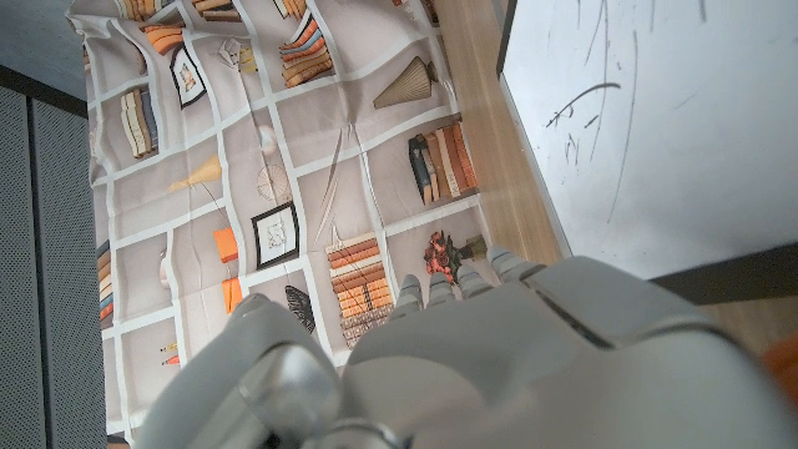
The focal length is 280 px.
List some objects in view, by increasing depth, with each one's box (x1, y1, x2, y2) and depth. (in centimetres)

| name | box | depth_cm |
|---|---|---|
| whiteboard | [504, 0, 798, 278] | 10.9 |
| bookshelf print fabric curtain | [67, 0, 489, 438] | 58.2 |

